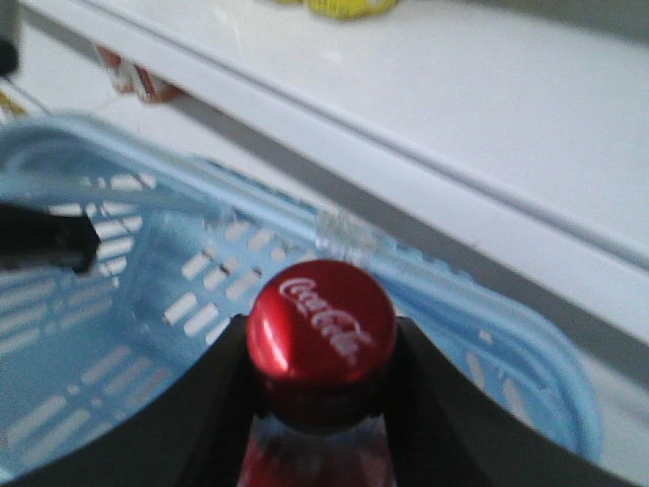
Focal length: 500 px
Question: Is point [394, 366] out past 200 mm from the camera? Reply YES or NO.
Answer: NO

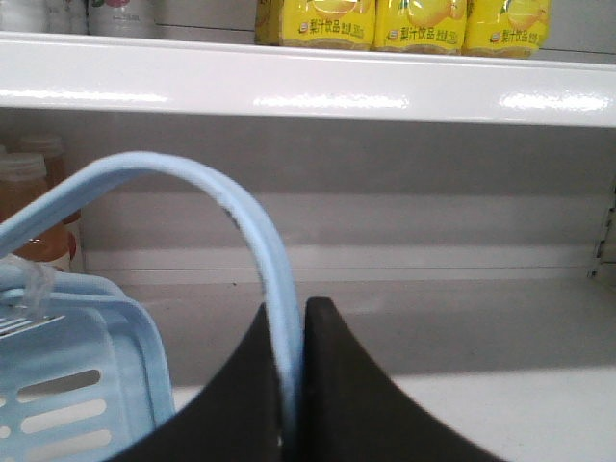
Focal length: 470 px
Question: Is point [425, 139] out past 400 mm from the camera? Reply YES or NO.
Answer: YES

